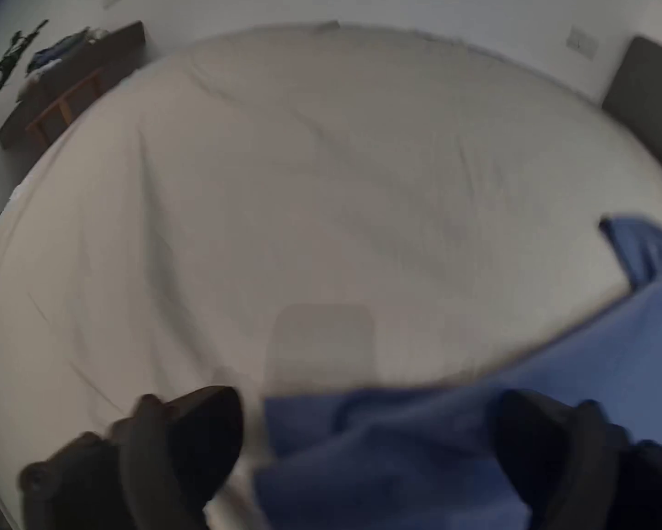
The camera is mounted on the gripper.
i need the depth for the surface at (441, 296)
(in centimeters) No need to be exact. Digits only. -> 13
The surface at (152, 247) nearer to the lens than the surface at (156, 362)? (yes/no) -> no
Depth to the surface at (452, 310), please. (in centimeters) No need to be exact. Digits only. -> 12
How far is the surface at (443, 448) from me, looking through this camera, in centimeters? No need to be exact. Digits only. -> 8
